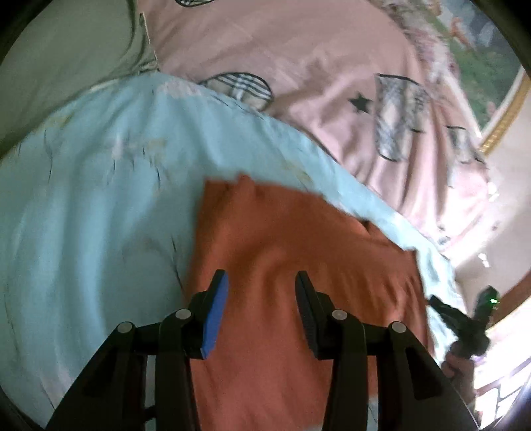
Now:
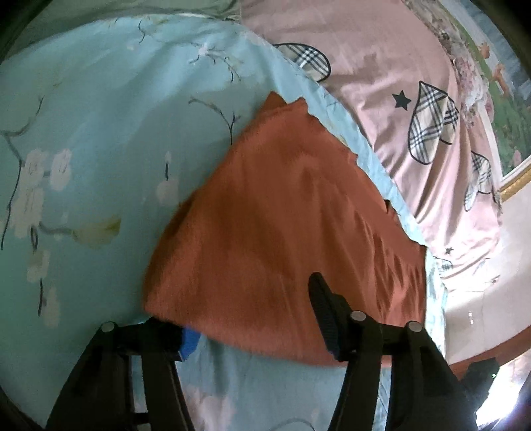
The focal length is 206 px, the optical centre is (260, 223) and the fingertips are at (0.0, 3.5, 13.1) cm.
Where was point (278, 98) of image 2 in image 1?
[218, 185]
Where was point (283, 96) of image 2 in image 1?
[224, 170]
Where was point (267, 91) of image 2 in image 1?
[203, 176]
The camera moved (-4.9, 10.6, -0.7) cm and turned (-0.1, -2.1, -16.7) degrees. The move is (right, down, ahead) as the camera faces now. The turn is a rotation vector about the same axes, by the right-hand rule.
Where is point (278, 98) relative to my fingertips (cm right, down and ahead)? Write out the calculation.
Match in image 1: (218, 185)
Lens distortion: too large to triangulate
Depth ~ 22.8 cm
Right of the camera ~ 2.2 cm
Down from the camera ~ -16.0 cm
From the fingertips = (right, down, depth) - fingertips = (2.2, -16.0, 22.8) - (0.0, 3.5, 13.1) = (2.2, -19.5, 9.7) cm
Between the fingers? no
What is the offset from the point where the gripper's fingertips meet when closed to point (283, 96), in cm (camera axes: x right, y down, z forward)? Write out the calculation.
Match in image 1: (224, 170)
Lens distortion: too large to triangulate
Depth ~ 26.2 cm
Right of the camera ~ 3.4 cm
Down from the camera ~ -18.9 cm
From the fingertips = (right, down, depth) - fingertips = (3.4, -18.9, 26.2) - (0.0, 3.5, 13.1) = (3.4, -22.4, 13.1) cm
Between the fingers? no
